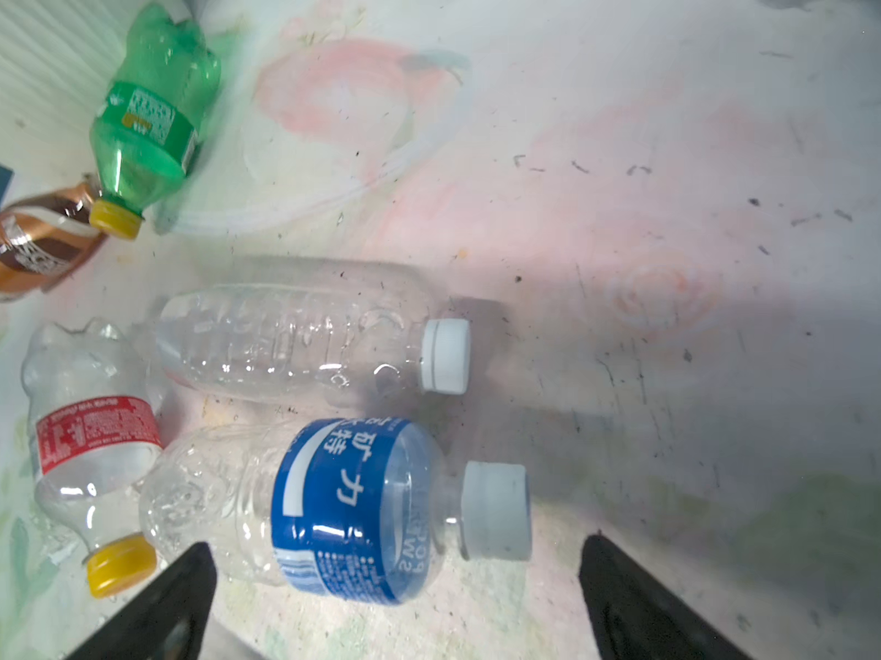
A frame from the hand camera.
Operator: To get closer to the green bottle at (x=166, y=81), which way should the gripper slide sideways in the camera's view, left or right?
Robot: Left
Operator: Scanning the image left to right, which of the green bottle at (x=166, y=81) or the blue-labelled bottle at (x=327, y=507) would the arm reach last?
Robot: The blue-labelled bottle
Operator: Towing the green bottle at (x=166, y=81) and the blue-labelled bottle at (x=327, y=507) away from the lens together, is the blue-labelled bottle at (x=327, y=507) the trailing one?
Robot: Yes
